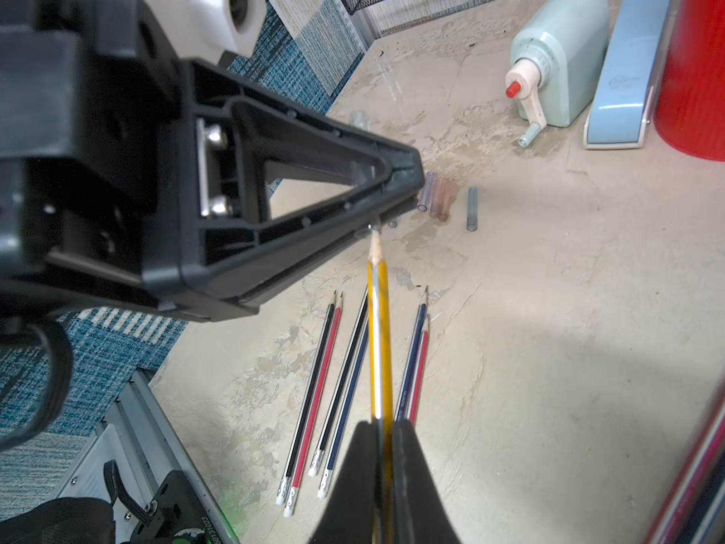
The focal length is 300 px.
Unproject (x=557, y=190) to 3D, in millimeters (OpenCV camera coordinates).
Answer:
(170, -66, 255)

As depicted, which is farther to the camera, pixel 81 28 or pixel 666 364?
pixel 666 364

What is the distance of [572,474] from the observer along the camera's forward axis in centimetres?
16.9

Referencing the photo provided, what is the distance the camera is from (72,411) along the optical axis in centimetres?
45.7

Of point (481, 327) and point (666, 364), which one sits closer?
point (666, 364)

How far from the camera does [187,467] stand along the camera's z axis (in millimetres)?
341

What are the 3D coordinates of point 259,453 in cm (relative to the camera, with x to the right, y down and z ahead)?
(-9.6, 16.0, 29.8)

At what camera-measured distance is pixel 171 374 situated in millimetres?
441

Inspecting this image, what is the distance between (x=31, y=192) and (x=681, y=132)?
343 millimetres

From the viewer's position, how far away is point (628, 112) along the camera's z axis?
21.1 cm

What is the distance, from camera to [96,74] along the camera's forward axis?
2.92 inches

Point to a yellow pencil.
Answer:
(380, 330)

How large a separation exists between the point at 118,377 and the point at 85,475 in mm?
116

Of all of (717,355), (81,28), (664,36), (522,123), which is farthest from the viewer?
(522,123)

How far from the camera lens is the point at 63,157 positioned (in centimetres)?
6.5

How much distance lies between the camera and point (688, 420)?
153mm

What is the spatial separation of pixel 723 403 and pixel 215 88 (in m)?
0.267

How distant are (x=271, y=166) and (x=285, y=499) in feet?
0.843
